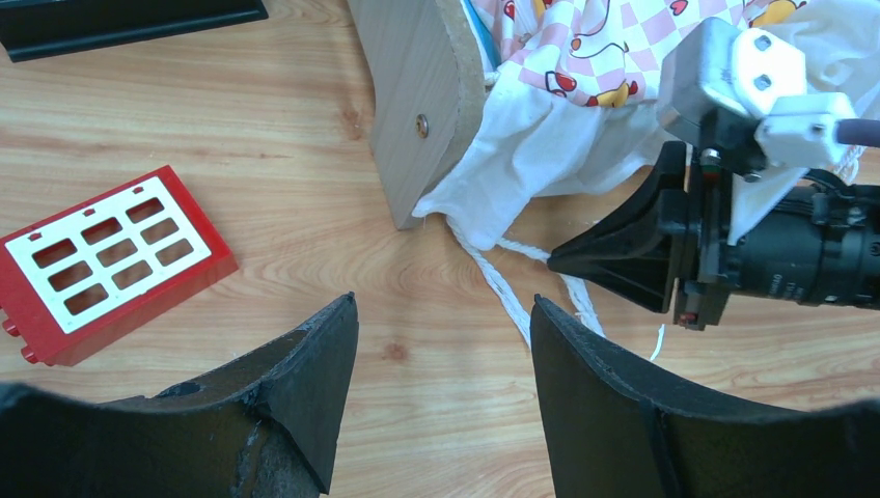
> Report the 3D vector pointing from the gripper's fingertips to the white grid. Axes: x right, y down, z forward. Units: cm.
(-19.0, -3.0, 7.3)
